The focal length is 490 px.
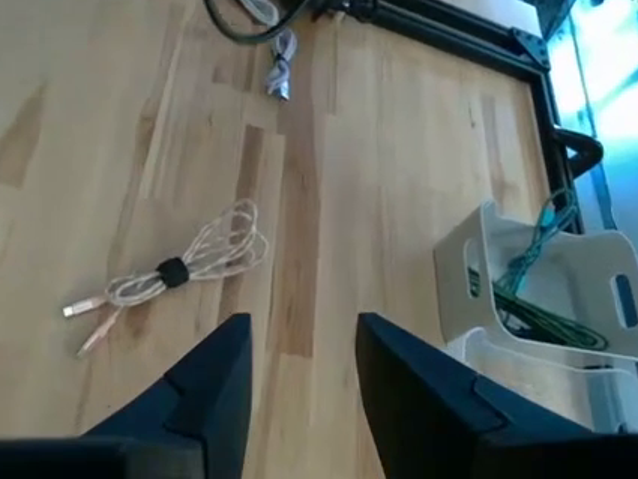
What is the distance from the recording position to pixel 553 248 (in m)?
0.570

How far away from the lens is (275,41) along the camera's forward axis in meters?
0.564

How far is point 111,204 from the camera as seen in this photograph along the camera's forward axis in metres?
0.407

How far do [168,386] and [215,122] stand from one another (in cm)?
45.1

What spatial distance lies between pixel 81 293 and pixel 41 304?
0.031m

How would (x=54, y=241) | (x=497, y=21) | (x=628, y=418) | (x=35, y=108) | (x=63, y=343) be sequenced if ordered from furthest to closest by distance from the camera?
(x=497, y=21)
(x=628, y=418)
(x=35, y=108)
(x=54, y=241)
(x=63, y=343)

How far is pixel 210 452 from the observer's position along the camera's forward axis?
0.060 m

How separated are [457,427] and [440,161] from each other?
0.563 m

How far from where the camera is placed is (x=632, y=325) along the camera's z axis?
0.531m

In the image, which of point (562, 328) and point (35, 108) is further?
point (562, 328)

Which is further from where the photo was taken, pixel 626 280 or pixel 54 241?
pixel 626 280

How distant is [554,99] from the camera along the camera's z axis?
2.389 ft

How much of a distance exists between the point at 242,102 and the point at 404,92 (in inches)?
8.75

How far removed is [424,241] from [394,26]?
311 millimetres

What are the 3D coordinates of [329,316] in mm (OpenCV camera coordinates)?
(9, 71, 454)

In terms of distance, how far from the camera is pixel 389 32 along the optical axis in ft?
2.178

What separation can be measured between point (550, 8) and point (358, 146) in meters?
2.178

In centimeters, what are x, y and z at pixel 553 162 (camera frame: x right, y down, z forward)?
(30.7, -10.1, 67.8)

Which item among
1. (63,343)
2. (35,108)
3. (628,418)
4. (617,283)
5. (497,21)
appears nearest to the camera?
(63,343)

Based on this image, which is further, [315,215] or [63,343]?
[315,215]

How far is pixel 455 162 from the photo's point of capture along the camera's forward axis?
61.1 cm

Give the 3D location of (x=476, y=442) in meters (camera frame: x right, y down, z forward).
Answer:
(0.018, 0.024, 0.059)

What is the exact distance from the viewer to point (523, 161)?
26.17 inches
